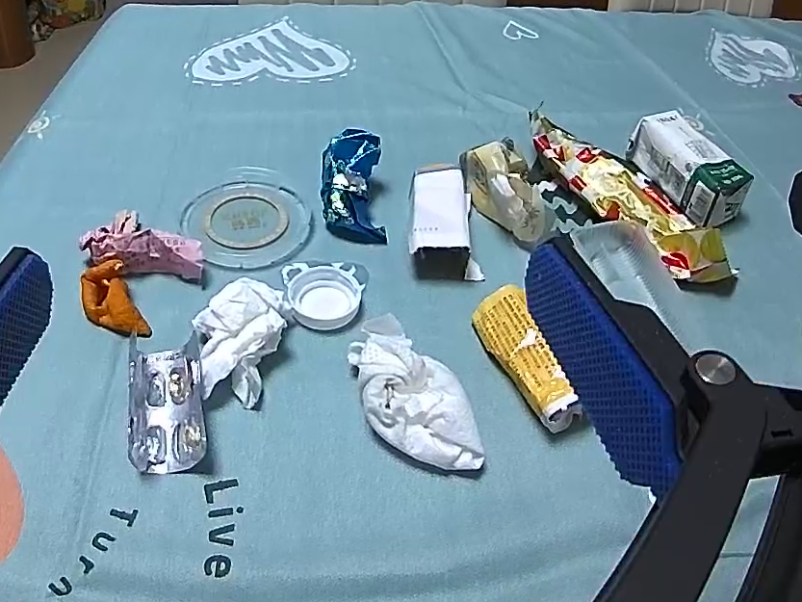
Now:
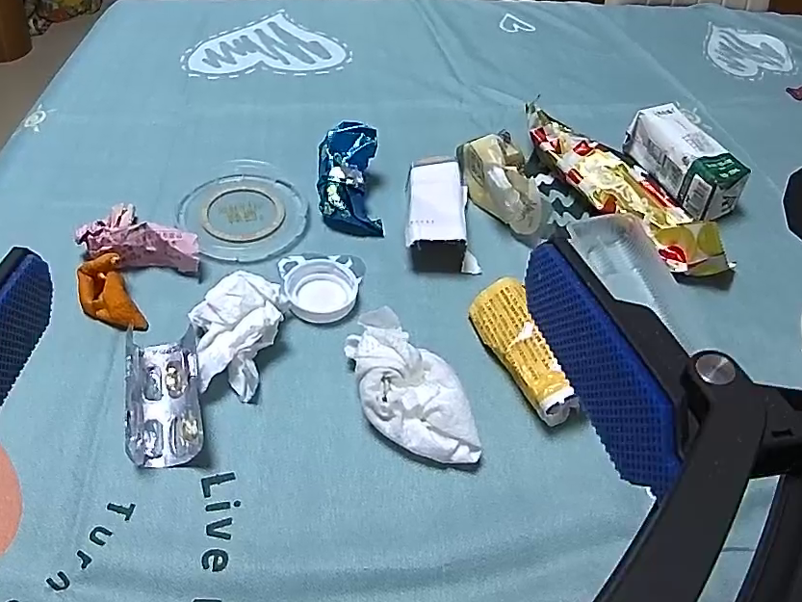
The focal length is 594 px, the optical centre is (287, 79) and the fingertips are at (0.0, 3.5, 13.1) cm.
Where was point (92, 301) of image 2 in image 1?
[96, 307]
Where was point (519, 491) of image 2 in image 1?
[521, 498]
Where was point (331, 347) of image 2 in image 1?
[335, 354]
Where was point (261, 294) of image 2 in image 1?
[264, 301]
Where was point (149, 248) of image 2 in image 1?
[153, 254]
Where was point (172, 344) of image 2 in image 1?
[176, 350]
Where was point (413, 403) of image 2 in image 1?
[416, 410]
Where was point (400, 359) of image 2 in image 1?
[403, 366]
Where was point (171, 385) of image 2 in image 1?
[175, 392]
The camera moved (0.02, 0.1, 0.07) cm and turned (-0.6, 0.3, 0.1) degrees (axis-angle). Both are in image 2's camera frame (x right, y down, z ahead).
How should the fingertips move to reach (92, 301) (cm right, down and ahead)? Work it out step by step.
Match in image 1: (96, 307)
Lens distortion: too large to triangulate
Depth ≈ 29.7 cm
Right of the camera ≈ -10.7 cm
Down from the camera ≈ 12.2 cm
From the fingertips = (right, down, depth) - fingertips = (-10.7, 12.2, 29.7) - (0.0, 3.5, 13.1) = (-10.7, 8.7, 16.6) cm
If I closed now, would that point be between the fingertips? no
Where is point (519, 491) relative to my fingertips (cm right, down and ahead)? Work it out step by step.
Match in image 1: (521, 498)
Lens distortion: too large to triangulate
Depth ≈ 20.2 cm
Right of the camera ≈ 10.4 cm
Down from the camera ≈ 18.4 cm
From the fingertips = (right, down, depth) - fingertips = (10.4, 18.4, 20.2) - (0.0, 3.5, 13.1) = (10.4, 14.9, 7.1) cm
If I closed now, would that point be between the fingertips? no
